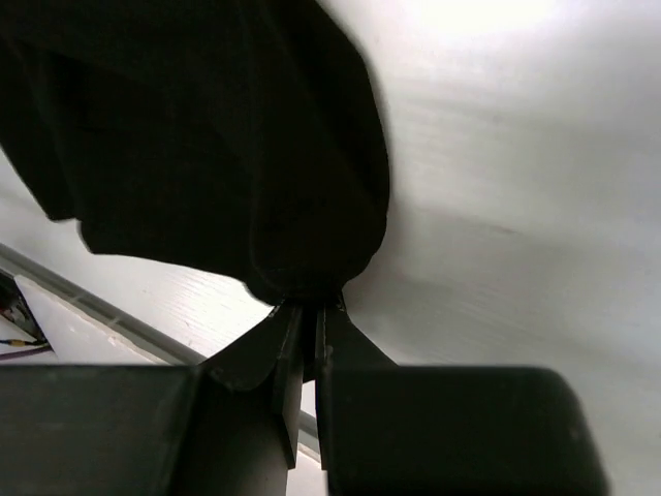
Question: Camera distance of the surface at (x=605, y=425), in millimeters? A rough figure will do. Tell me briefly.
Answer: Maybe 137 millimetres.

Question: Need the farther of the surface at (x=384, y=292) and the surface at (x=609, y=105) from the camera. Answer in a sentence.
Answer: It's the surface at (x=384, y=292).

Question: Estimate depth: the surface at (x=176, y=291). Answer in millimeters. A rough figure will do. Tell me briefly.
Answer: Around 249 millimetres.

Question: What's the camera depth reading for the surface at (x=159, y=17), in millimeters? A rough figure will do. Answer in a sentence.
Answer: I'd estimate 137 millimetres.

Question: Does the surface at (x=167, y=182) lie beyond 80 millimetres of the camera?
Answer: yes

